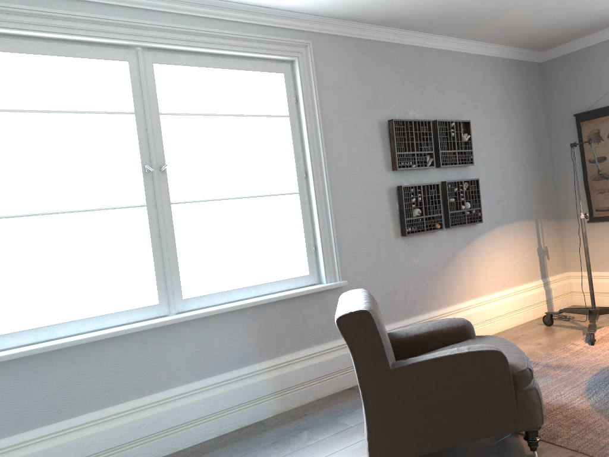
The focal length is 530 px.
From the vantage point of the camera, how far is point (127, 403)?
298cm

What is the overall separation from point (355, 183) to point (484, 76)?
6.77ft

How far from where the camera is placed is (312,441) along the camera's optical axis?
9.77 ft

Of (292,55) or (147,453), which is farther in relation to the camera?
(292,55)

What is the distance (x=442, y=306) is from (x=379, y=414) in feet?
7.42

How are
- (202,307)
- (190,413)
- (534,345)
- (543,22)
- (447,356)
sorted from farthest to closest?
(543,22)
(534,345)
(202,307)
(190,413)
(447,356)

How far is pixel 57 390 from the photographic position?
279 centimetres

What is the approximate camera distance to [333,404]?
3535 mm

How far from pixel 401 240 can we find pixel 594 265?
8.32 ft

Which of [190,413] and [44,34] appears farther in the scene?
[190,413]

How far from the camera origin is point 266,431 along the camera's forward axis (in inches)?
127

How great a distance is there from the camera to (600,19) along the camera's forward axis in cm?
480

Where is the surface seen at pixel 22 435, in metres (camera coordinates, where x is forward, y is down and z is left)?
(2.67, 1.07, 1.43)

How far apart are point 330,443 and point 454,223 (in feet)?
7.90

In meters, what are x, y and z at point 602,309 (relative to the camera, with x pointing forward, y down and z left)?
(4.45, 0.71, -2.52)

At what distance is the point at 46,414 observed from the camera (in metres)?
2.75

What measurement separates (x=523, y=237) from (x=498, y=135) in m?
1.06

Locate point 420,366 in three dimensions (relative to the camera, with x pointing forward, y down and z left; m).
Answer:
(2.45, 0.66, -0.54)

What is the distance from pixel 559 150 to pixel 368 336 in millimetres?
4251

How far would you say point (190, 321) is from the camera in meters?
3.24

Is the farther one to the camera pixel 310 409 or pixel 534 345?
pixel 534 345

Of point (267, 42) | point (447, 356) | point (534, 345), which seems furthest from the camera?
point (534, 345)

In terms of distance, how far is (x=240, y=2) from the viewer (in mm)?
3502
